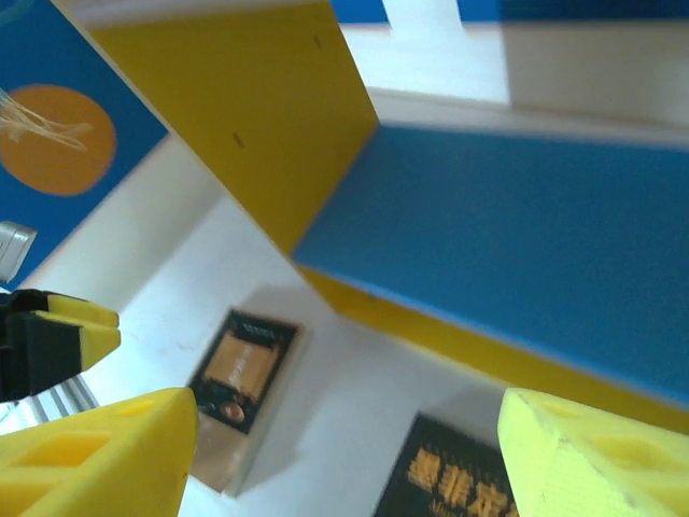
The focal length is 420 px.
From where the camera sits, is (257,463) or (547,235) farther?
(257,463)

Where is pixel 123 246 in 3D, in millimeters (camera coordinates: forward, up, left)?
(756, 22, 394)

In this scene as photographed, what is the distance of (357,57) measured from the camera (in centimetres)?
73.5

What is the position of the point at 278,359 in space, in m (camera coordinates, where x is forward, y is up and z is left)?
(0.523, -0.124, 0.079)

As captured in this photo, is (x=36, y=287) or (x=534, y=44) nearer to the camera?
(x=534, y=44)

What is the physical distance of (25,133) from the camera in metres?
0.601

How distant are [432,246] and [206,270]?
1.478 feet

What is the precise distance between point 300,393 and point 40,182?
509mm

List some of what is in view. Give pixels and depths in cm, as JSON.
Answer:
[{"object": "blue board", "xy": [517, 237], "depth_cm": 34.2}, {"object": "yellow title", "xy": [458, 479], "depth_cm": 37.6}]

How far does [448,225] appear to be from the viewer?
37.7 cm

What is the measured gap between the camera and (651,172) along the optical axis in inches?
12.76

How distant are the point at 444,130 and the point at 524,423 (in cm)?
40.6

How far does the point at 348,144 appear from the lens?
46.4 centimetres

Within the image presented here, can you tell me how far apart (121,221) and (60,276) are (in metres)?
0.131

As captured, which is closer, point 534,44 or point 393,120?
point 534,44

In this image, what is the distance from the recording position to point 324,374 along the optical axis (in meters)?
0.506

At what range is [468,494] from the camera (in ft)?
1.199

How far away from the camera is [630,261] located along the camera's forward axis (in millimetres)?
296
